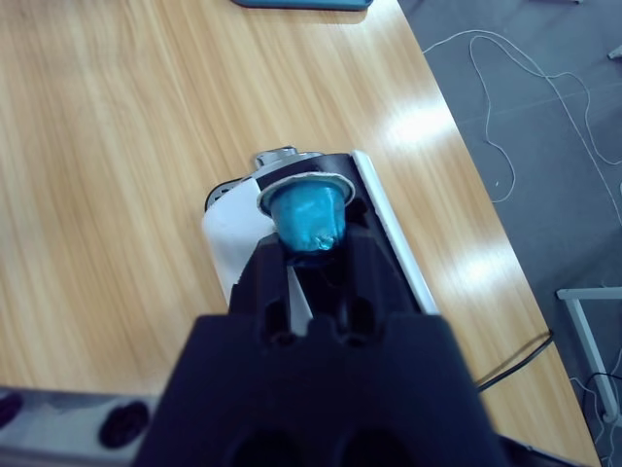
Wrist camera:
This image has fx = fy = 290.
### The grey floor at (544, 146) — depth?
171.3 cm.

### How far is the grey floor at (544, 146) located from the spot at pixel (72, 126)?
219.9 cm.

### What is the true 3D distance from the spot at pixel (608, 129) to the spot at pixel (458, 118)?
140.6 cm.

